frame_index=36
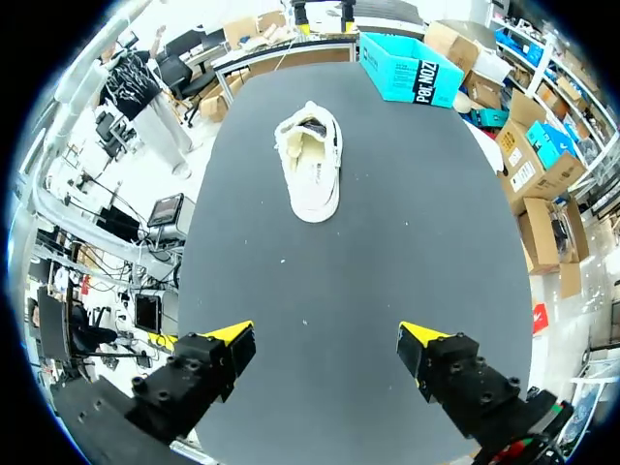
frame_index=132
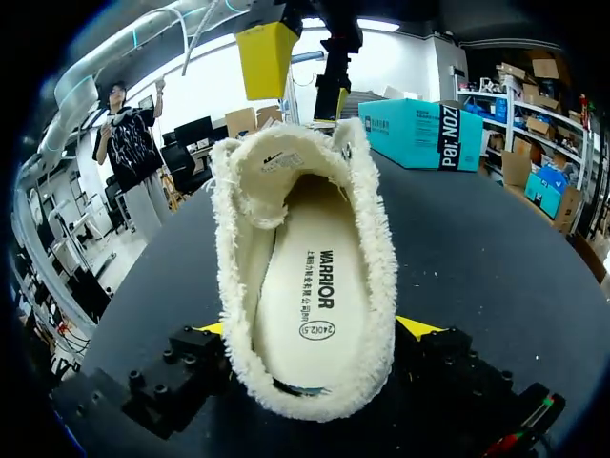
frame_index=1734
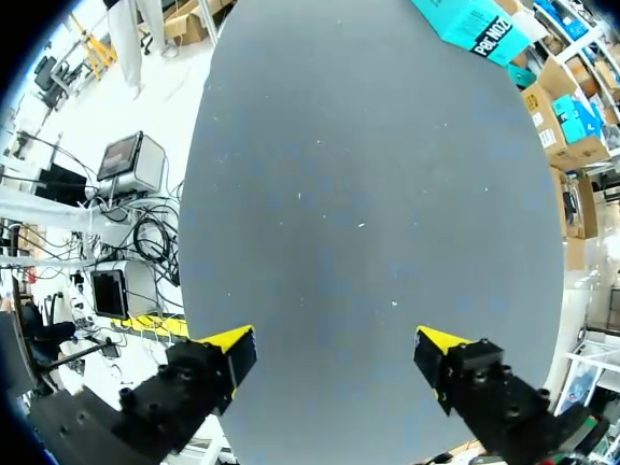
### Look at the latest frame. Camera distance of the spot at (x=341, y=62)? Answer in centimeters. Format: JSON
{"result_cm": 27.8}

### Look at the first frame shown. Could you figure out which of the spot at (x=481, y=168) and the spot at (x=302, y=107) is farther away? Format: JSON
{"result": "spot at (x=302, y=107)"}

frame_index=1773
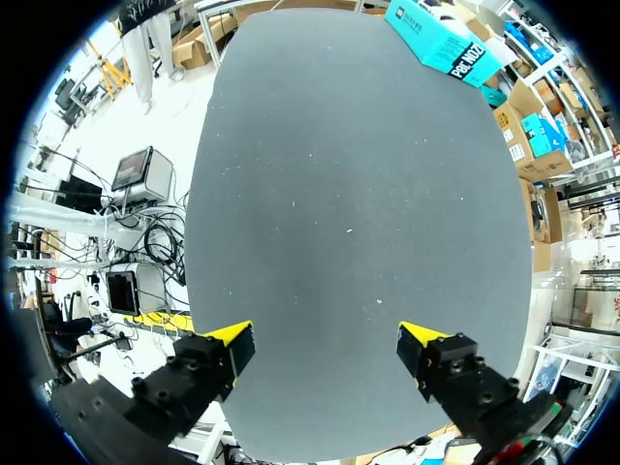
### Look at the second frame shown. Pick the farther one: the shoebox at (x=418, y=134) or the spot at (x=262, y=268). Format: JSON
{"result": "shoebox at (x=418, y=134)"}

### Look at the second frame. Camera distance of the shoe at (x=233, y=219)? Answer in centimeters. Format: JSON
{"result_cm": 8.7}

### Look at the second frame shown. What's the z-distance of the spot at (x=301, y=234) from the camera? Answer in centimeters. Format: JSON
{"result_cm": 13.9}

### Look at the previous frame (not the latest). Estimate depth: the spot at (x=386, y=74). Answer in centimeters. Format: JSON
{"result_cm": 27.6}

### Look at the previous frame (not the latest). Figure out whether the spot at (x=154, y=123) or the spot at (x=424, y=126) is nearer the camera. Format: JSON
{"result": "spot at (x=424, y=126)"}

